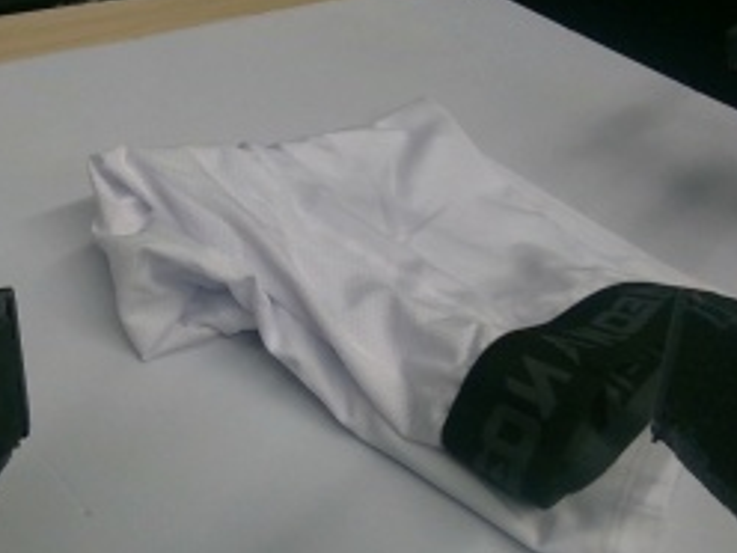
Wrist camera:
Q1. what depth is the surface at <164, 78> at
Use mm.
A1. About 371 millimeters from the camera.

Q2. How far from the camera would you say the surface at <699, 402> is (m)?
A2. I'd say 0.085 meters.

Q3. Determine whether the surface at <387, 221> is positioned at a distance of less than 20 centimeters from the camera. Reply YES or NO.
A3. NO.

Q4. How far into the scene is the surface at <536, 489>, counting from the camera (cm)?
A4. About 21.1 centimeters from the camera.

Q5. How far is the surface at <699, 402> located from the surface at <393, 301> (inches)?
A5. About 7.7 inches, straight-line.

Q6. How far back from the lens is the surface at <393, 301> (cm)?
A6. Depth: 27.9 centimeters.

